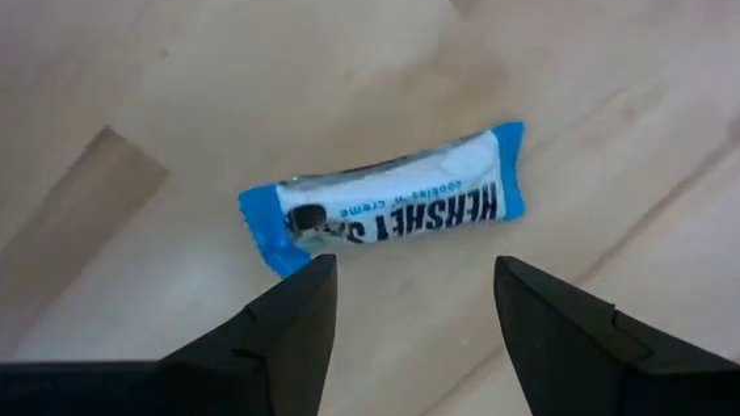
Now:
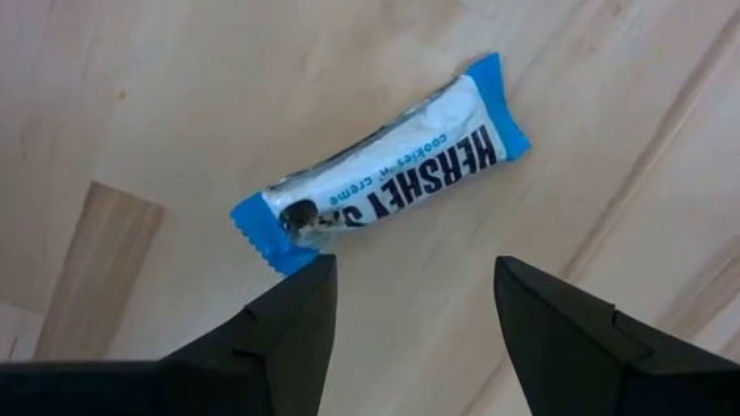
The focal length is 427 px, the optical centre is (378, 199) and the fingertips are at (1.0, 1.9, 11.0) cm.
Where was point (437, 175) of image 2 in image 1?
[442, 215]
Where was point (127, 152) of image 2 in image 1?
[152, 108]
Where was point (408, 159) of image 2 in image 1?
[423, 194]
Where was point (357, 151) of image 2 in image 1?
[375, 172]
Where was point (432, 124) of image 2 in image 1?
[451, 168]
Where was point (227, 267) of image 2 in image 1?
[213, 244]
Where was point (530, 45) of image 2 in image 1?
[551, 124]
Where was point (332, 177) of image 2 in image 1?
[348, 190]
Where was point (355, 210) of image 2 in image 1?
[360, 227]
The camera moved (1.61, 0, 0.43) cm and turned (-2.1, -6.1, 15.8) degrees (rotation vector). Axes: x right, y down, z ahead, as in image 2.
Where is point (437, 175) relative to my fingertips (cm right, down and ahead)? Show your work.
Match in image 1: (442, 215)
Lens distortion: small
Without the rotation = (442, 215) rotated by (2.1, 6.1, -15.8) degrees = (489, 175)
Parallax in x = 489 - 437 = 52 px
Pixels from centre = 489 - 378 = 111 px
Depth = (focal length · move right - pixels from centre · move ahead) / parallax = (427 · 1.61 - 111 · 0.43) / 52 = (687.47 - 47.73) / 52 = 639.74 / 52 = 12.3 cm
Right of the camera = (x - centre x) · depth / focal length = (437 - 378) · 12.3 / 427 = 1.7 cm
Down from the camera = (y - centre y) · depth / focal length = (175 - 199) · 12.3 / 427 = -0.7 cm
Offset = (right, down, depth) - fingertips = (1.7, -0.7, 12.3) - (1.0, 1.9, 11.0) = (0.7, -2.6, 1.3) cm
Is that point where the fingertips would close? no
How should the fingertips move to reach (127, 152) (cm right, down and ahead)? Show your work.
Match in image 1: (152, 108)
Lens distortion: small
Without the rotation = (152, 108) rotated by (2.1, 6.1, -15.8) degrees = (189, 153)
Parallax in x = 189 - 127 = 62 px
Pixels from centre = 189 - 378 = -189 px
Depth = (focal length · move right - pixels from centre · move ahead) / parallax = (427 · 1.61 - (-189) · 0.43) / 62 = (687.47 - (-81.27)) / 62 = 768.74 / 62 = 12.4 cm
Right of the camera = (x - centre x) · depth / focal length = (127 - 378) · 12.4 / 427 = -7.3 cm
Down from the camera = (y - centre y) · depth / focal length = (152 - 199) · 12.4 / 427 = -1.4 cm
Offset = (right, down, depth) - fingertips = (-7.3, -1.4, 12.4) - (1.0, 1.9, 11.0) = (-8.3, -3.3, 1.4) cm
Is that point where the fingertips would close? no
